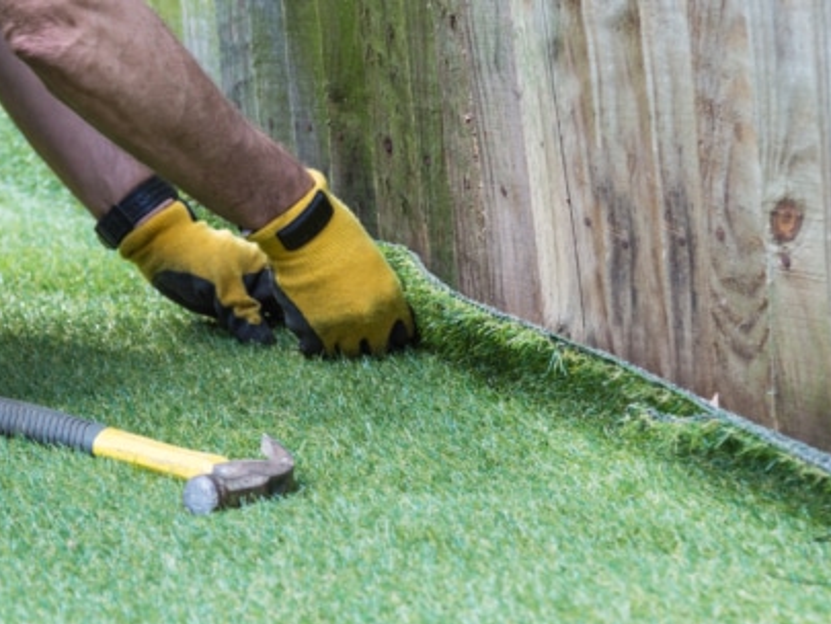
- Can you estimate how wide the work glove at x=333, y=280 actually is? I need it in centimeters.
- It's about 9.9 centimeters across.
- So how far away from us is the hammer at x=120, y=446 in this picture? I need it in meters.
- Depth: 1.984 meters.
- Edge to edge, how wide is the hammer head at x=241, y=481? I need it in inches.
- About 1.2 inches.
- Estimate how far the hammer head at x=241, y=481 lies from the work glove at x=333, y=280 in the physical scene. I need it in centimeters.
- Straight line: 40.9 centimeters.
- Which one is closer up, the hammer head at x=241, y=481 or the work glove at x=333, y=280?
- Closer: the hammer head
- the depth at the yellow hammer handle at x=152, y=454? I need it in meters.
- Roughly 1.955 meters.
